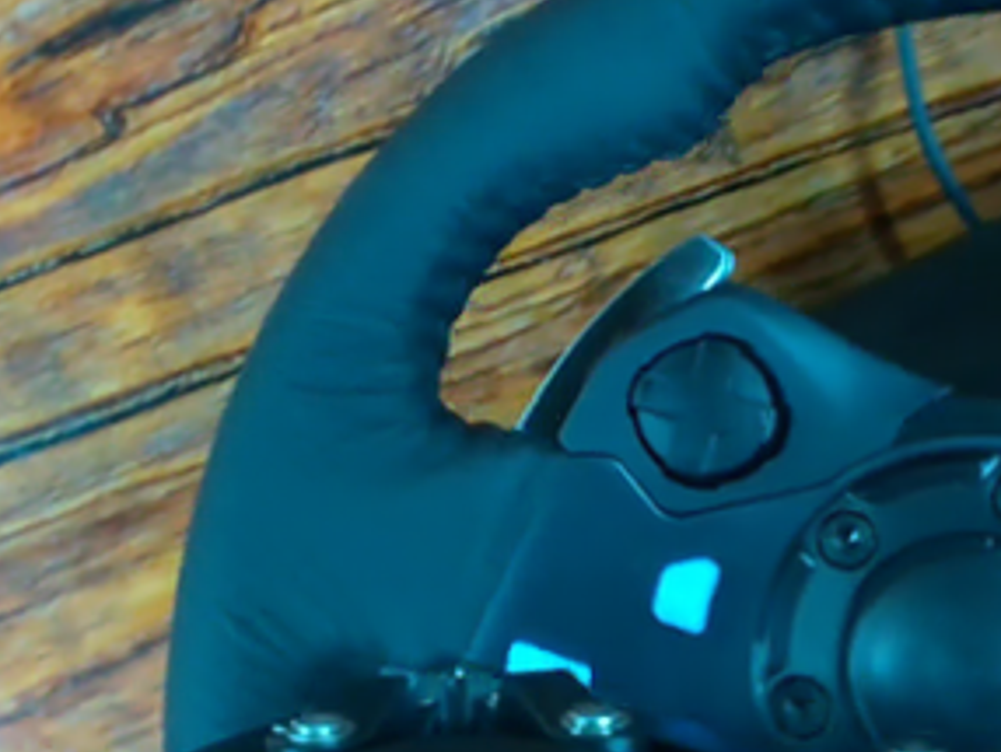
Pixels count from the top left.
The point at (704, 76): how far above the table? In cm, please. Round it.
The point at (704, 76) is 9 cm above the table.
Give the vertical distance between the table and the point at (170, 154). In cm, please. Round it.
The point at (170, 154) is 0 cm above the table.
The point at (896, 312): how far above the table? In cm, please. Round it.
Relative to the table, the height of the point at (896, 312) is 5 cm.
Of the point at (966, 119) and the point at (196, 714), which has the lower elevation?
Of the point at (966, 119) and the point at (196, 714), the point at (966, 119) is lower.
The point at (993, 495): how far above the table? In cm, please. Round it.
The point at (993, 495) is 15 cm above the table.
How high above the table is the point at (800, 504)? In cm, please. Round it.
Measured up from the table, the point at (800, 504) is at 14 cm.
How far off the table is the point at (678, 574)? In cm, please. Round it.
Relative to the table, the height of the point at (678, 574) is 14 cm.
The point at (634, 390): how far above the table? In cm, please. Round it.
Relative to the table, the height of the point at (634, 390) is 12 cm.
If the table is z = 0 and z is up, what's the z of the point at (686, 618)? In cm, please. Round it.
Relative to the table, the height of the point at (686, 618) is 14 cm.
